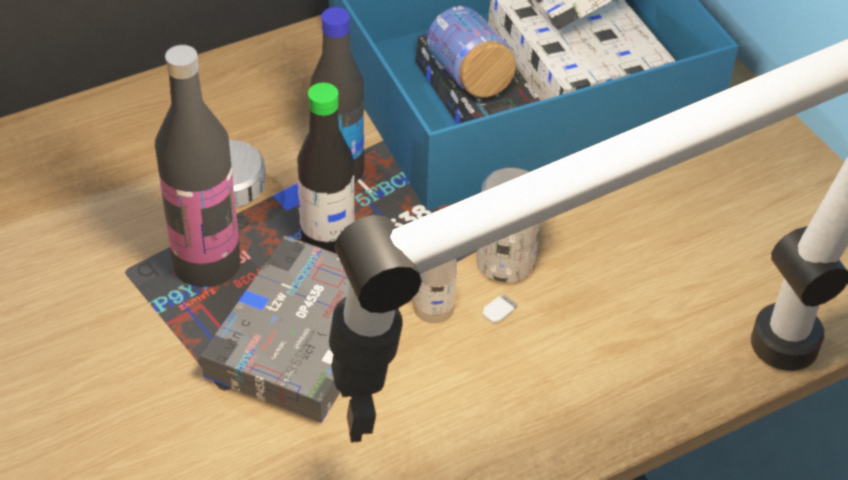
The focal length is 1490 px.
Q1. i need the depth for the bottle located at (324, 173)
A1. Estimated at 1.56 metres.

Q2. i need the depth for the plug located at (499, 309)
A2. Estimated at 1.62 metres.

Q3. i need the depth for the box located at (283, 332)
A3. Estimated at 1.55 metres.

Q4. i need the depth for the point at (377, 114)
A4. Estimated at 1.80 metres.

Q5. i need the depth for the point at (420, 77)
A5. Estimated at 1.88 metres.

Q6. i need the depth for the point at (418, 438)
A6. Estimated at 1.51 metres.

